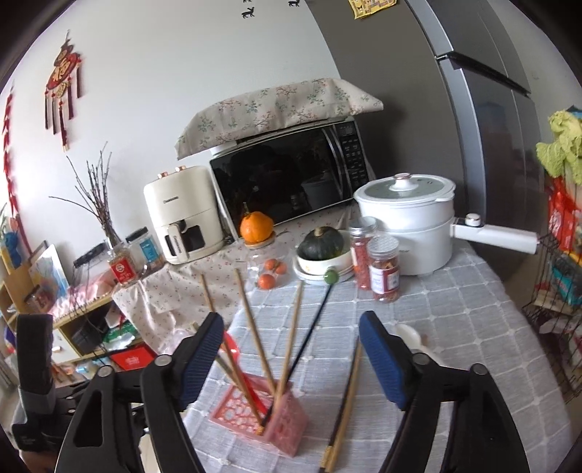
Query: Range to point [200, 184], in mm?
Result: The range from the camera to point [200, 184] is 631 millimeters.
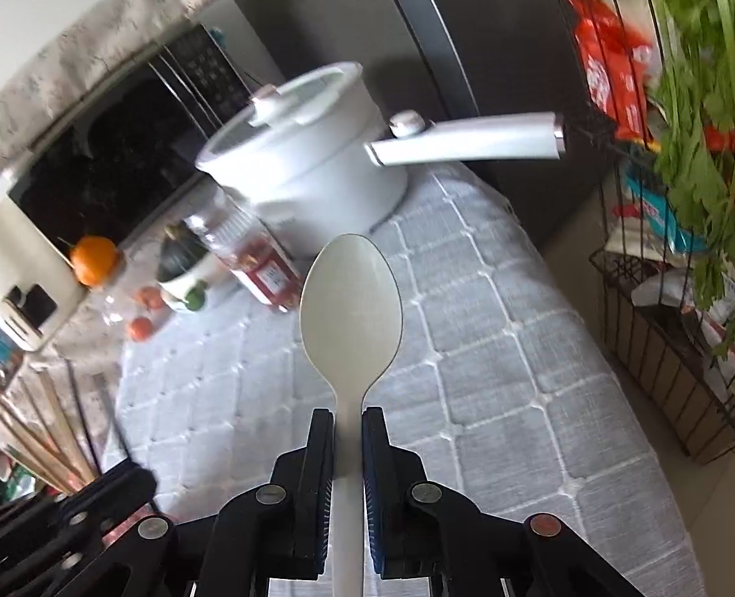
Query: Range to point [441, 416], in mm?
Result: The range from the camera to point [441, 416] is 280 millimeters.
